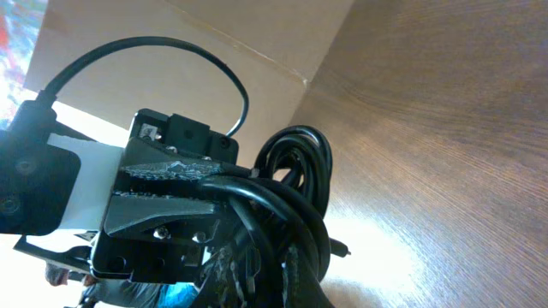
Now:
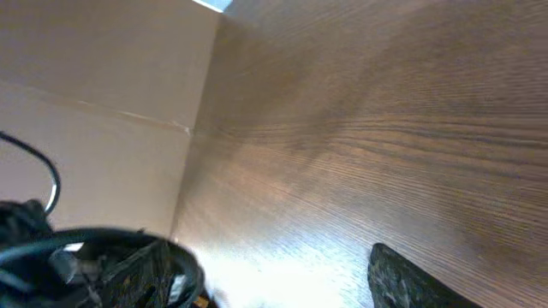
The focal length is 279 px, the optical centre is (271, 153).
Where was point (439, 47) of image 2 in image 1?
out of view
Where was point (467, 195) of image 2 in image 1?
out of view
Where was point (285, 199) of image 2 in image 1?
[419, 188]
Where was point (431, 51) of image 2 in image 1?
out of view
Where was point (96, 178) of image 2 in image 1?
[216, 106]
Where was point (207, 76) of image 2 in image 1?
[341, 30]
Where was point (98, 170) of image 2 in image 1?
[220, 99]
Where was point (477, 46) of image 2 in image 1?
out of view
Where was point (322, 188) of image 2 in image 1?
[479, 193]
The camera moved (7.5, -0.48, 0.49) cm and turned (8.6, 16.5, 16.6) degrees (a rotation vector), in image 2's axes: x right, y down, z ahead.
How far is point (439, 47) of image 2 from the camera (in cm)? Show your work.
Match in image 1: out of view, so can't triangulate
Depth ≈ 22.7 cm
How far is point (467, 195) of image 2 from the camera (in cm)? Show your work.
Match in image 1: out of view, so can't triangulate
Depth ≈ 18.7 cm
